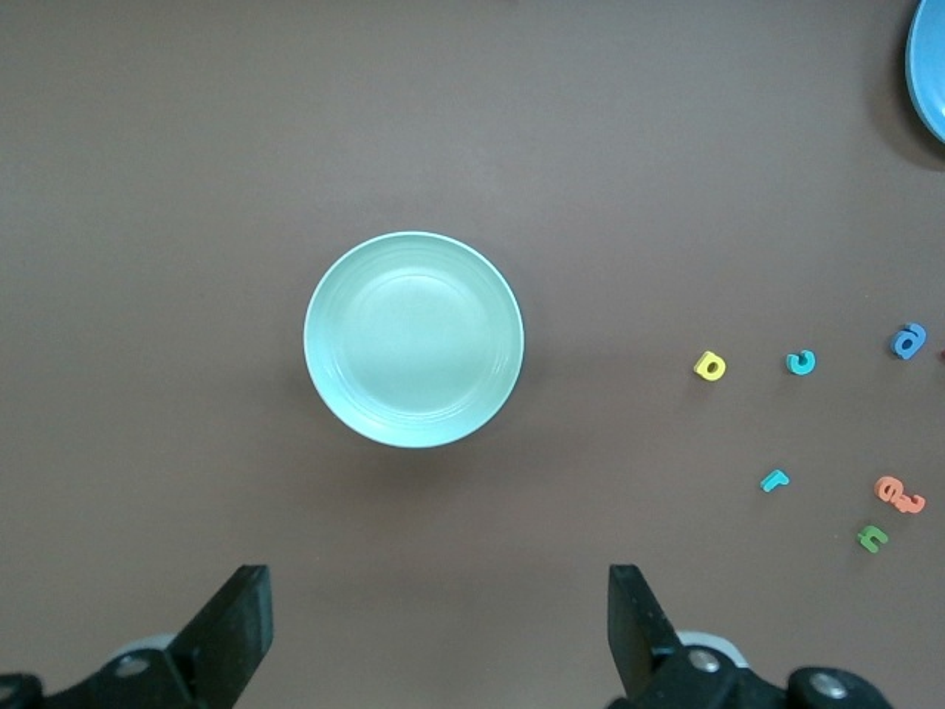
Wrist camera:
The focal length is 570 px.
gripper-frame offset to the pale mint-green plate at (415, 336) (inches)? Answer: Left by 1.9 inches, up by 2.1 inches, forward by 14.8 inches
